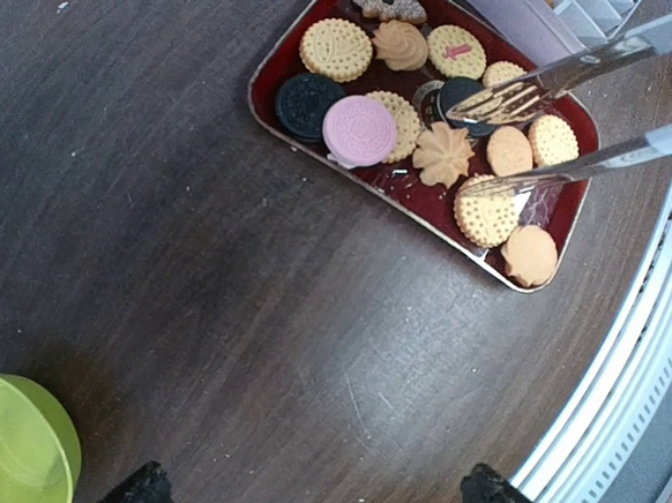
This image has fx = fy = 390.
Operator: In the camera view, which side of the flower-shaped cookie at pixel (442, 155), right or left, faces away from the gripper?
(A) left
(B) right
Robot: (B)
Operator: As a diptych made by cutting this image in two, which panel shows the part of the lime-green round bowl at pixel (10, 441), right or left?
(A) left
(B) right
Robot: (A)
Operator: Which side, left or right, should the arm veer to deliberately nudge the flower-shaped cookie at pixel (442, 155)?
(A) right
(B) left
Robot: (A)
